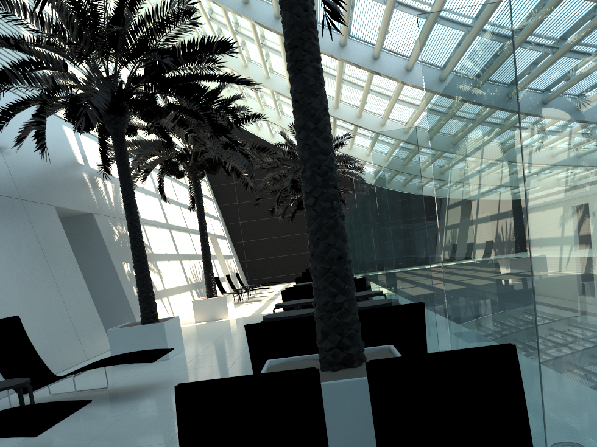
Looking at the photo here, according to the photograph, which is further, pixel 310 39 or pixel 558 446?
pixel 310 39

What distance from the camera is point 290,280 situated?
1336 inches

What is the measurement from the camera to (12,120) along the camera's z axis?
1137cm

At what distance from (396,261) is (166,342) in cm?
469

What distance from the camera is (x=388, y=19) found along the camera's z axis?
516 inches

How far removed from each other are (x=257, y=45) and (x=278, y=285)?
1654cm

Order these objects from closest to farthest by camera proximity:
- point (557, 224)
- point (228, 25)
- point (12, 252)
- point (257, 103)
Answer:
point (557, 224), point (12, 252), point (228, 25), point (257, 103)

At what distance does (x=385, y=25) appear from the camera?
527 inches

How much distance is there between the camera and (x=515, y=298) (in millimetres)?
3061

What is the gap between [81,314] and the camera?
10.6 metres

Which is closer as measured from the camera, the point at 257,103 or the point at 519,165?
the point at 519,165

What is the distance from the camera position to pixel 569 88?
8.29 feet

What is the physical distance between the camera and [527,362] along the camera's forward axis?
3.03m

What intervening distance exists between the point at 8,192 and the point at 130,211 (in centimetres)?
238

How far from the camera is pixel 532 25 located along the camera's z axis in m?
2.89

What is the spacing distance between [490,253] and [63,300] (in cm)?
915

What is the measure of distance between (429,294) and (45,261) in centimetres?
759

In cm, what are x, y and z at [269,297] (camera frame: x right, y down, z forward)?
(-120, 305, 2179)

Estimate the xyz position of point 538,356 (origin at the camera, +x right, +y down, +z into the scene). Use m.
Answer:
(1.41, 0.78, 3.03)

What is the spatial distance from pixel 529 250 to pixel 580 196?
67 centimetres

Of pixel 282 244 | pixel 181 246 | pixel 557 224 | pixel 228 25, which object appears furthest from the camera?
pixel 282 244

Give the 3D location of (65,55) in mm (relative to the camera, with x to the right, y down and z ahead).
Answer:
(-3975, -2821, 9739)
